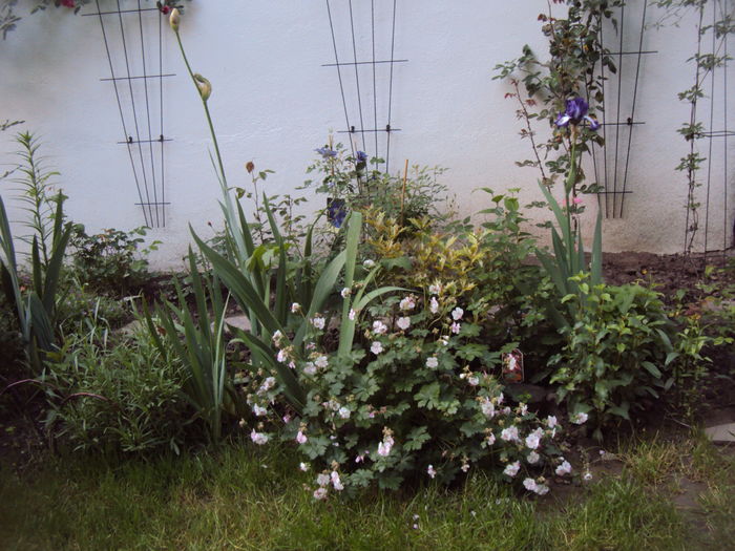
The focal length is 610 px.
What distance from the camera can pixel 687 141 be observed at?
351 centimetres

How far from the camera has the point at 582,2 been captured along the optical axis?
3463mm

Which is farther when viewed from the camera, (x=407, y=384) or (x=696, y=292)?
(x=696, y=292)

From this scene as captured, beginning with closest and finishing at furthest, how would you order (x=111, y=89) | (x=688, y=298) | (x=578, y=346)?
1. (x=578, y=346)
2. (x=688, y=298)
3. (x=111, y=89)

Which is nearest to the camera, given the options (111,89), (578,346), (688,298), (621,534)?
(621,534)

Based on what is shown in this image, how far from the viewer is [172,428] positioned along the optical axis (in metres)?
2.22

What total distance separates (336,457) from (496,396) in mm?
537

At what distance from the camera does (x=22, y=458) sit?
219 cm

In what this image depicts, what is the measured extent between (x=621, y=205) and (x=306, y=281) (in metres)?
2.16

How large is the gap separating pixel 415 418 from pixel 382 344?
284 mm

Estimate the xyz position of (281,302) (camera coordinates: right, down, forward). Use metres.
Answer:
(-0.33, 0.10, 2.35)

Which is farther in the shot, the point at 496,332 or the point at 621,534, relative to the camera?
the point at 496,332

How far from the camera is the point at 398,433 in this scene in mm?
1954

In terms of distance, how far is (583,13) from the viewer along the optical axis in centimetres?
345

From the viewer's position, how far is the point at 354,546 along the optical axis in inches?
67.8

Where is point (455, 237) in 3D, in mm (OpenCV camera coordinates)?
(348, -150, 2428)

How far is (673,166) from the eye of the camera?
3588 millimetres

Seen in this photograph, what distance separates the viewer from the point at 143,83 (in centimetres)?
386

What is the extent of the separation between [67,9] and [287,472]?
339 cm

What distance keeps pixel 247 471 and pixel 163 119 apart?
2637 millimetres

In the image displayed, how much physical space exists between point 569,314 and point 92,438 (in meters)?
1.79

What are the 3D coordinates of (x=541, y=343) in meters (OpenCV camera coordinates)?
(0.66, 0.26, 2.31)
